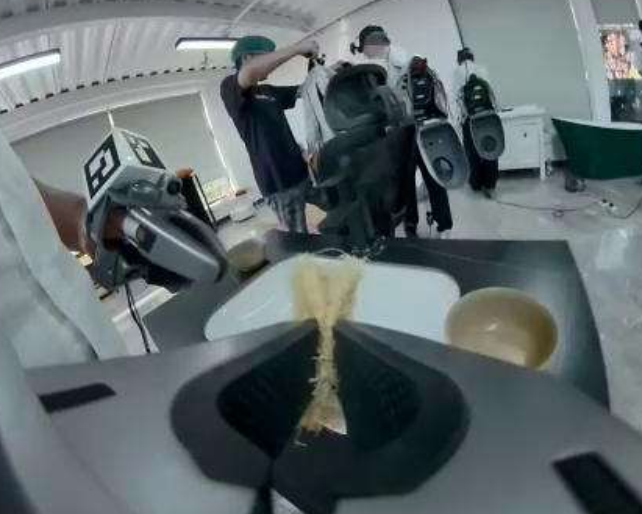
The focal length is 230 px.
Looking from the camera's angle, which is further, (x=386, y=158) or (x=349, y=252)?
(x=386, y=158)

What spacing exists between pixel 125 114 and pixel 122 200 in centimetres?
415.9

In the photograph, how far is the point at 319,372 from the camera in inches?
4.55

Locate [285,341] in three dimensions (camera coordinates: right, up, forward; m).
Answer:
(-0.014, -0.034, 0.095)

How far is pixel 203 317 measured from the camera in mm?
481

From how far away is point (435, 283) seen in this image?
37.0 centimetres

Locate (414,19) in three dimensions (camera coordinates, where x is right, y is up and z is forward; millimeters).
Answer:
(1236, 3016, 1945)

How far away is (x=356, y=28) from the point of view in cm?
236.3

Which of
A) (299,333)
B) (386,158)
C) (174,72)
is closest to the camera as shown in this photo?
(299,333)

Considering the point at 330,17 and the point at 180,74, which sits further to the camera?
the point at 180,74

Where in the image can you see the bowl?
(502,327)

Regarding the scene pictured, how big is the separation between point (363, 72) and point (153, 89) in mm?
4018

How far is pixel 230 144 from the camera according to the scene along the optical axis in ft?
12.608

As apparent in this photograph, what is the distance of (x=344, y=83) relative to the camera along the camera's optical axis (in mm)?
552

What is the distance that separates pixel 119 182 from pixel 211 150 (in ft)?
14.315

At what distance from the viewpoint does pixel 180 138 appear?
328.1cm

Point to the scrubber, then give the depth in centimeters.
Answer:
(327, 305), 12.1 centimeters

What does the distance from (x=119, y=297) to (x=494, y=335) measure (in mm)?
3656

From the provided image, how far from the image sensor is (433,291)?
0.360 metres
